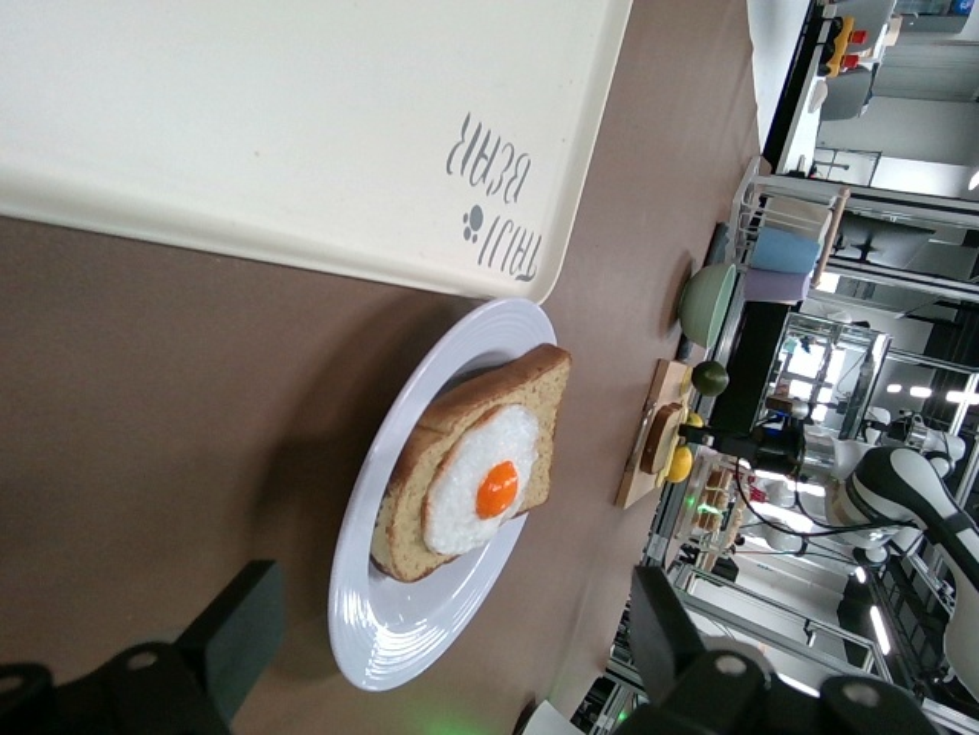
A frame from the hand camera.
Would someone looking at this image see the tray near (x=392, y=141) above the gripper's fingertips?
Yes.

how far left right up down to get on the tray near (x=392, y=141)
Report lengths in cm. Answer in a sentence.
Adjust 3.1cm to the left and 14.8cm up.

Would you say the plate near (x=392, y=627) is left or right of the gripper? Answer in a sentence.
It's left for the plate near (x=392, y=627).

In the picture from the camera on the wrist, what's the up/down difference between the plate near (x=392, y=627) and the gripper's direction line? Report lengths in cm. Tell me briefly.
8.2cm down relative to the gripper axis.

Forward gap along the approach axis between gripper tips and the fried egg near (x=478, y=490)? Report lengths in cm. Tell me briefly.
Approximately 15.0cm.

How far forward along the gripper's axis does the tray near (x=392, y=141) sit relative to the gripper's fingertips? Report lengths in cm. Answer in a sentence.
It's 8.6cm.

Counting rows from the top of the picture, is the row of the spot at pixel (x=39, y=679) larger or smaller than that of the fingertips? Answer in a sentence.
The row number is larger for the spot at pixel (x=39, y=679).

